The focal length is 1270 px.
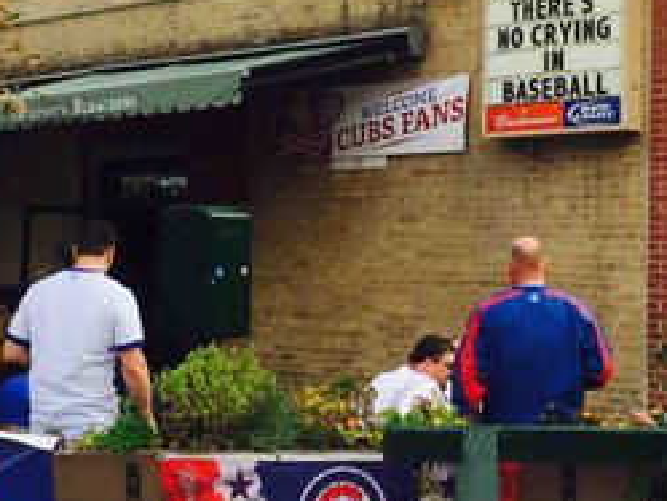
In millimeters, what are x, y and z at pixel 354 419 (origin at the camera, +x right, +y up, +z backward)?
(98, -728, -5590)

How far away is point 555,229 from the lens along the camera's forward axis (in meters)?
9.91

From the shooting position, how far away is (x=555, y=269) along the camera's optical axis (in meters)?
9.90

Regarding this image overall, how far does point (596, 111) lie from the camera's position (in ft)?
31.4

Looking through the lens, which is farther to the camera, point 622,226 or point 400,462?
point 622,226

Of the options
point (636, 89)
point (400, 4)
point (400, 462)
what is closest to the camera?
point (400, 462)

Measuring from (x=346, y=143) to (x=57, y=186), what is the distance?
4.71m

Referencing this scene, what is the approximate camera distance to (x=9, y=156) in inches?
609

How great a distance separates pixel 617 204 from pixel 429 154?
6.18 ft

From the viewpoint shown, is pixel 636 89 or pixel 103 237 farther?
pixel 636 89

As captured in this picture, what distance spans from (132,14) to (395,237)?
4613 mm

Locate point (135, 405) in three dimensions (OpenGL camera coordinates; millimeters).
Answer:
(-873, -684, -5808)

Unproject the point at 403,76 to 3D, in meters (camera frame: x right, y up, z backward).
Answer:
(0.61, 1.52, -11.02)

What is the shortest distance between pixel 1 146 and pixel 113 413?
10.4 meters

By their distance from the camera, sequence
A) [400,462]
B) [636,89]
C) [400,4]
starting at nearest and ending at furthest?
[400,462]
[636,89]
[400,4]

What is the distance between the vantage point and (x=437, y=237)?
423 inches

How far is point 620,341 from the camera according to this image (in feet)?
31.3

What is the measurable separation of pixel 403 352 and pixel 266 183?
7.40ft

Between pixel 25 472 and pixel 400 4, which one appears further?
pixel 400 4

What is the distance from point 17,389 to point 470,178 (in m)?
4.78

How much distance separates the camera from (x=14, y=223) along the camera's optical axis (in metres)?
15.3

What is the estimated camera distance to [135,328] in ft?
19.0

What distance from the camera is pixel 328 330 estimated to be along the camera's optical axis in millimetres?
11562
